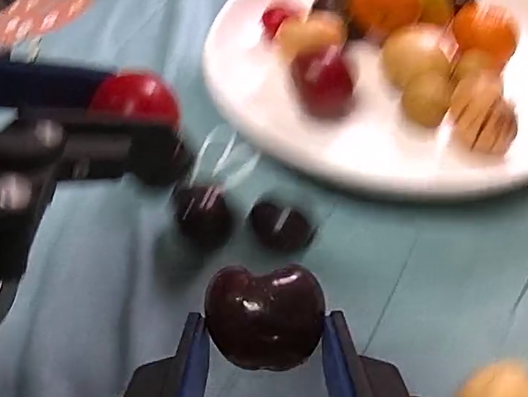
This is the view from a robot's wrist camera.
Q: Is the gripper opening of 5 centimetres too narrow to fit around the dark round fruit seen at [280, 227]?
A. Yes
B. No
A: B
Q: The red tomato seen at [141, 94] is the target. Does the white plate seen at [370, 151] need to go farther from the camera or closer to it to reach it? Select one.
A. farther
B. closer
A: B
Q: When the white plate seen at [370, 151] is moved to the dark round fruit seen at [280, 227], does it go right or left in the photo?
A. left
B. right
A: A
Q: Left or right: which way does the white plate seen at [370, 151] travel to reach the red tomato seen at [141, 94] in this shot?
A. left
B. right
A: A
Q: So to get the dark round fruit seen at [280, 227] to the red tomato seen at [141, 94], are we moving it closer to the camera or farther from the camera?
A. closer
B. farther
A: A
Q: Judging by the image, which way, down or up, should the dark round fruit seen at [280, 227] go to reach the red tomato seen at [141, 94]?
A. up
B. down
A: A
